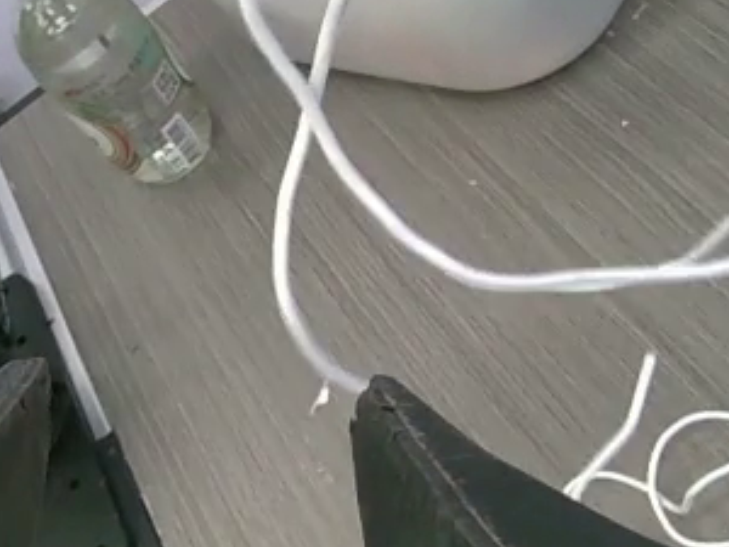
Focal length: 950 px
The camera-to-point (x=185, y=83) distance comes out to 510 millimetres.
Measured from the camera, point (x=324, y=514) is 412 millimetres away.
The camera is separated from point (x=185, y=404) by 462 millimetres.
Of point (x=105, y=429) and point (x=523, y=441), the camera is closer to point (x=523, y=441).
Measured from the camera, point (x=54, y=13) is 441 millimetres away.
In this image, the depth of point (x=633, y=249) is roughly 428 millimetres.
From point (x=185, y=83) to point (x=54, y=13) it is 88 millimetres.
